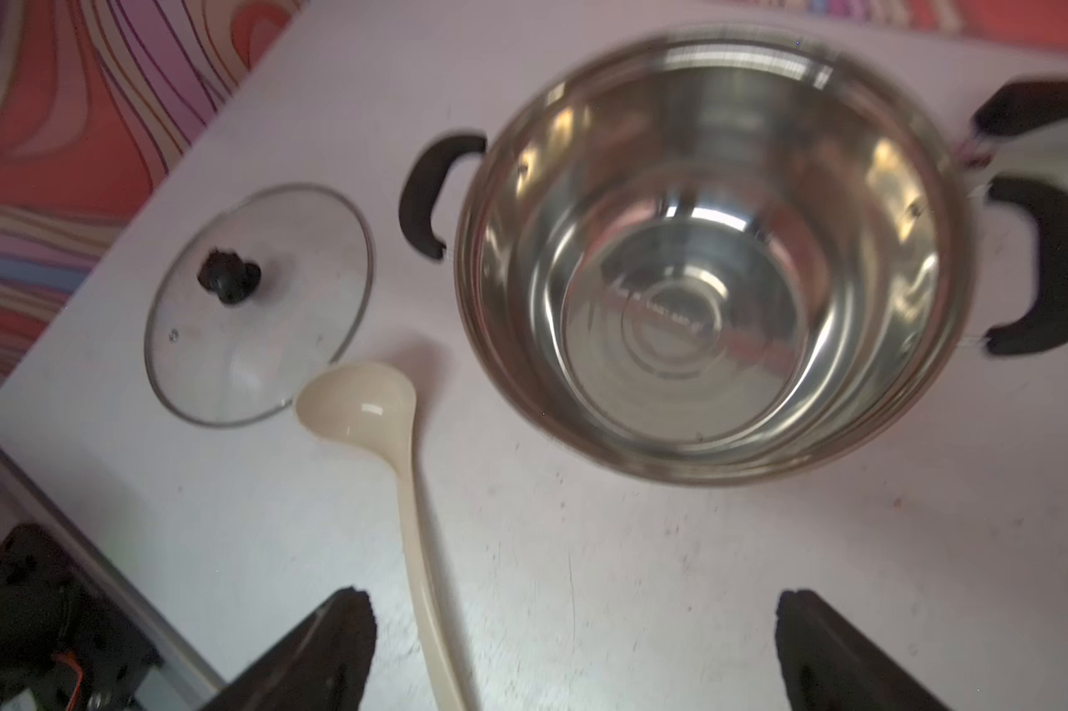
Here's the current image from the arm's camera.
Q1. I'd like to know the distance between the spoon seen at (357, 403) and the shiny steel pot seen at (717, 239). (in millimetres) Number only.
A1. 325

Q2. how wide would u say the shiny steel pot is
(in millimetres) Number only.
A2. 254

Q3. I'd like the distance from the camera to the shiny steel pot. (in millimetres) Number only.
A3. 336

